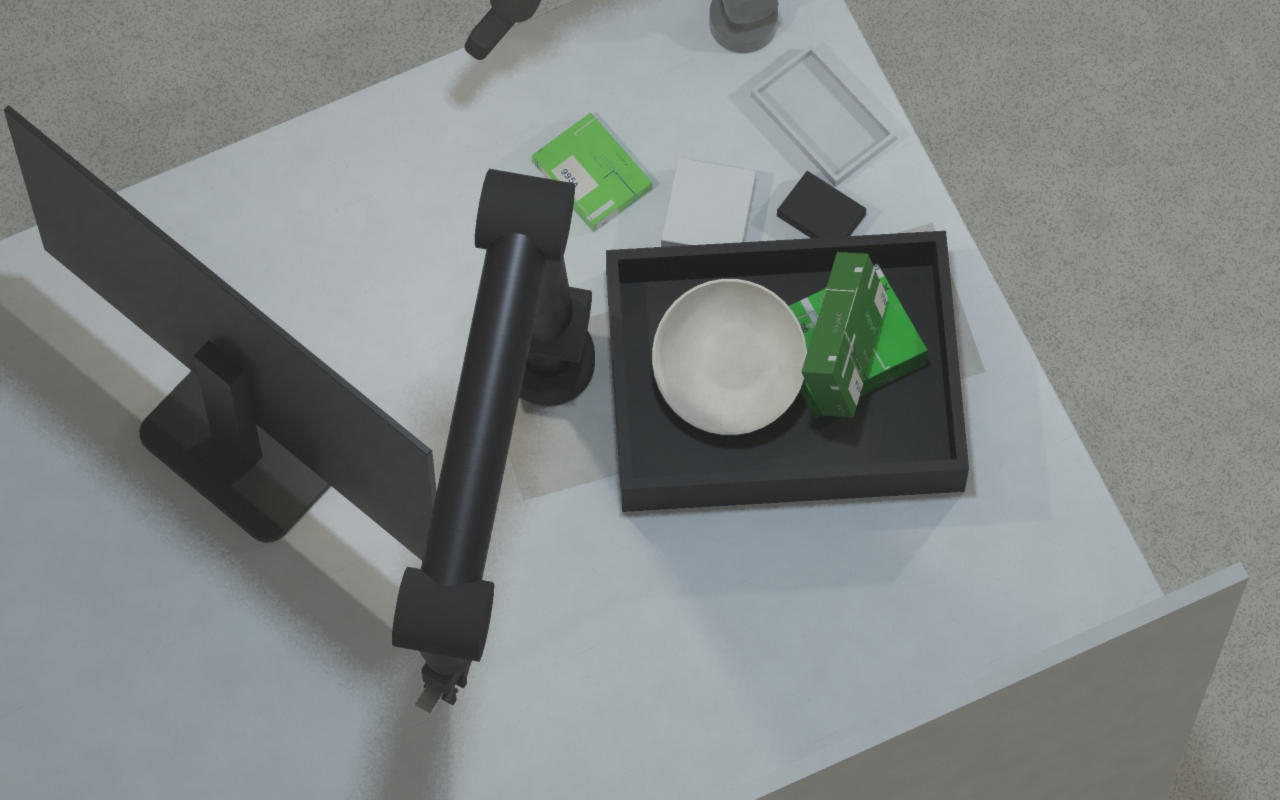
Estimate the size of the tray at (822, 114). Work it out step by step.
Actual span: about 16.0 cm
Edges: (779, 68), (866, 161)
Span in the image = sqrt((866 - 779)^2 + (161 - 68)^2) = 127 px
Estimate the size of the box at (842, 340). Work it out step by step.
Actual span: about 18.8 cm
Edges: (822, 412), (867, 255)
Span in the image = sqrt((867 - 822)^2 + (412 - 255)^2) = 163 px
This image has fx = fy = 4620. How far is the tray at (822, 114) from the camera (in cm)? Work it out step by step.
Distance from the camera = focal length * actual span / span in the image = 4620 * 16.0 / 127 = 582.0 cm
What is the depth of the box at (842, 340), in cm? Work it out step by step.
Distance from the camera = focal length * actual span / span in the image = 4620 * 18.8 / 163 = 532.9 cm
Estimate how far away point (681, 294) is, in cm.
546.5
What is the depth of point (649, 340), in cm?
544.3
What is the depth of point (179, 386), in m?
5.413
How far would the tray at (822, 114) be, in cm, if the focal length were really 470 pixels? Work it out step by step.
Distance from the camera = focal length * actual span / span in the image = 470 * 16.0 / 127 = 59.2 cm
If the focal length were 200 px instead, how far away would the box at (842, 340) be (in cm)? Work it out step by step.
Distance from the camera = focal length * actual span / span in the image = 200 * 18.8 / 163 = 23.1 cm
